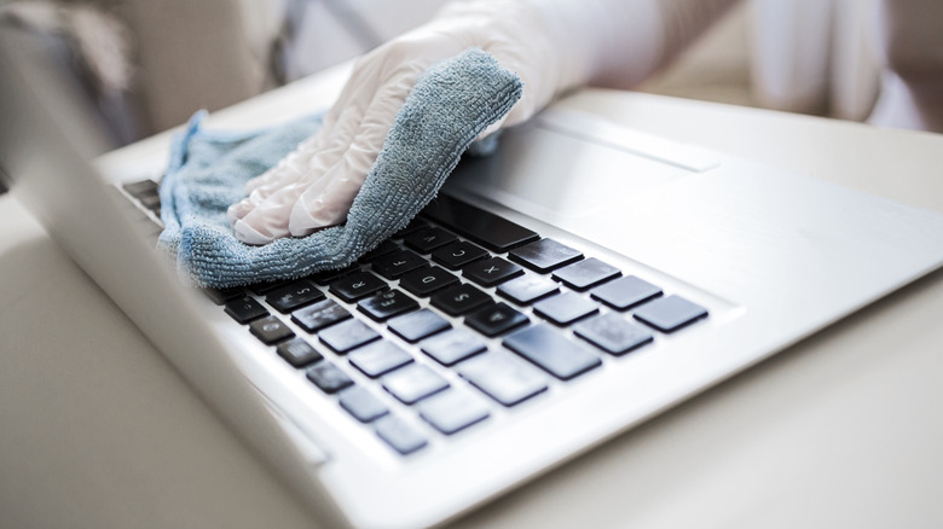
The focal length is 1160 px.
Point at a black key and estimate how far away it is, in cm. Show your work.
Position in the image: (478, 225)
Edge pixels: (426, 207), (534, 239)
Size in pixels = √((534 − 426)² + (239 − 207)²) = 113 px
True size ≈ 3.8 cm
Distance from the camera = focal length × true size / size in pixels = 1160 × 3.8 / 113 = 39.0 cm
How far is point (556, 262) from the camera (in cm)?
35.8
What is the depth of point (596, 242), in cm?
37.6
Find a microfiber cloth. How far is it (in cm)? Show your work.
Position in the image: (372, 208)
Edge pixels: (158, 244), (521, 88)
Size in pixels = √((521 − 158)² + (244 − 88)²) = 395 px
True size ≈ 13.3 cm
Distance from the camera = focal length × true size / size in pixels = 1160 × 13.3 / 395 = 39.1 cm
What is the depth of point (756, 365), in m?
0.318
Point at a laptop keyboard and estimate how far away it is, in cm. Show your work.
Position in the image: (452, 321)
Edge pixels: (225, 312), (704, 317)
Size in pixels = √((704 − 225)² + (317 − 312)²) = 479 px
True size ≈ 13.7 cm
Distance from the camera = focal length × true size / size in pixels = 1160 × 13.7 / 479 = 33.2 cm
